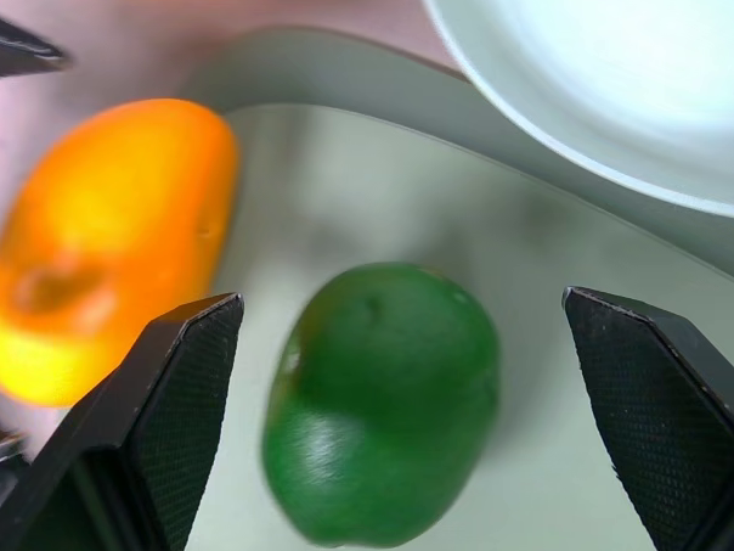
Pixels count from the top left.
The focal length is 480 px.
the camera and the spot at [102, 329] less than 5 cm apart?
no

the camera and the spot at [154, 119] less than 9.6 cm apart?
no

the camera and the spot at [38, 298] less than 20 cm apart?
yes

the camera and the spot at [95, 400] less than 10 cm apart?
yes

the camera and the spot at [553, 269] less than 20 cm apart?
yes

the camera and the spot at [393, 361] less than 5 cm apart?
no

